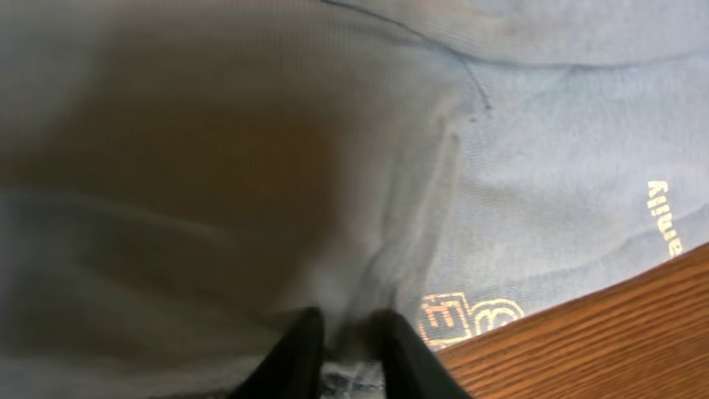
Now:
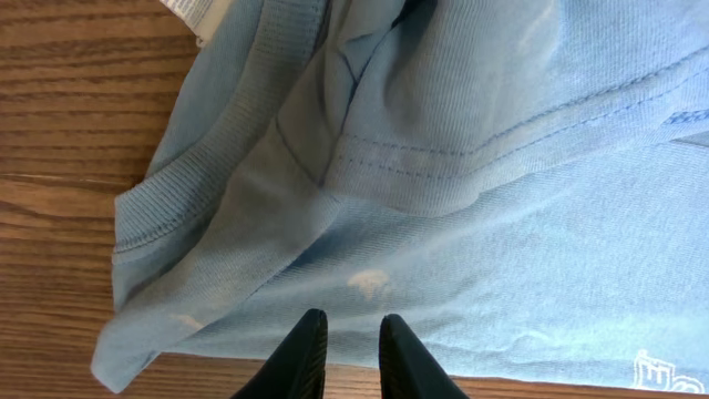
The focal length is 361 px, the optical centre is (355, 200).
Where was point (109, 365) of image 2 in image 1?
out of view
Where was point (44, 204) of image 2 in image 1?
out of view
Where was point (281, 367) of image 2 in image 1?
on the gripper
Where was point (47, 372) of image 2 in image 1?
out of view
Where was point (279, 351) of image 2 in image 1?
on the gripper
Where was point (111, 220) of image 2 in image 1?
out of view
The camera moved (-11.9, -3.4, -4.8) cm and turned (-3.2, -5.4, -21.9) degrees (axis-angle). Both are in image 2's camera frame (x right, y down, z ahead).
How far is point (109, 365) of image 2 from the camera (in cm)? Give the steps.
Match in image 1: out of view, so can't triangulate
Depth by eye ≈ 12.8 cm
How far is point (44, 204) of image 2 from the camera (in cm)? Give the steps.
Match in image 1: out of view, so can't triangulate
Depth by eye ≈ 12.4 cm
